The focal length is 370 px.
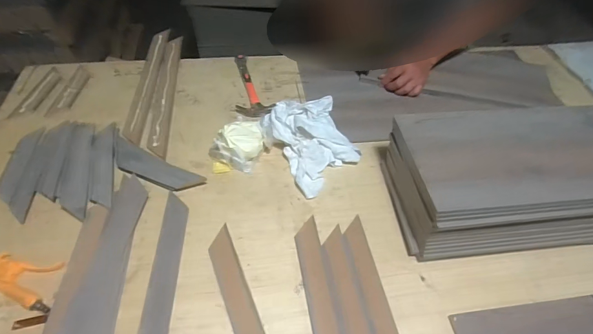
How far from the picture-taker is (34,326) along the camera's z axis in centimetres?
58.4

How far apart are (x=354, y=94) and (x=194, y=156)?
51.4 centimetres

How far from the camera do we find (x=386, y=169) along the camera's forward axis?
0.82 metres

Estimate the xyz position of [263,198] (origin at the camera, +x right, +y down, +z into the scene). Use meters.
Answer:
(-0.070, 0.067, 0.780)

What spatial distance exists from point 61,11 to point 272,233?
4.887ft

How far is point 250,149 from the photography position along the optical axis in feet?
2.63

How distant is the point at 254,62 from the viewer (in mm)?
1118

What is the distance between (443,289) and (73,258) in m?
0.66

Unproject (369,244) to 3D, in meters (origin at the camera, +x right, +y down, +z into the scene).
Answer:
(0.143, 0.152, 0.710)

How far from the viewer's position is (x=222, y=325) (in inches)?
23.57

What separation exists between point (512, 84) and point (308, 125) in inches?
25.18

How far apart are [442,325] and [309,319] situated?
22.6 cm

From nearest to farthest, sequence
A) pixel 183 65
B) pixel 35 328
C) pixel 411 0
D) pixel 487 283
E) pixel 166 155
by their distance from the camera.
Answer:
pixel 35 328, pixel 487 283, pixel 166 155, pixel 411 0, pixel 183 65

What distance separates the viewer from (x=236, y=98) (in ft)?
3.29

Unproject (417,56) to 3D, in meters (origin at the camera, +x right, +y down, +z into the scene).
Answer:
(0.341, -0.309, 1.026)

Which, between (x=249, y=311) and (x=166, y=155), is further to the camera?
(x=166, y=155)

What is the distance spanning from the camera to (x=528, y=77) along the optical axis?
102.0 centimetres

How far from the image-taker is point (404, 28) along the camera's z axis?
0.99 metres

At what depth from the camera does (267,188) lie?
0.80 metres

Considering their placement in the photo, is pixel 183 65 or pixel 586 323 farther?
pixel 183 65

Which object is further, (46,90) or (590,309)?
(46,90)

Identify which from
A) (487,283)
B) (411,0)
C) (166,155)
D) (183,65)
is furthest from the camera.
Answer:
(183,65)

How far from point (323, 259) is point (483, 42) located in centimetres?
172.3
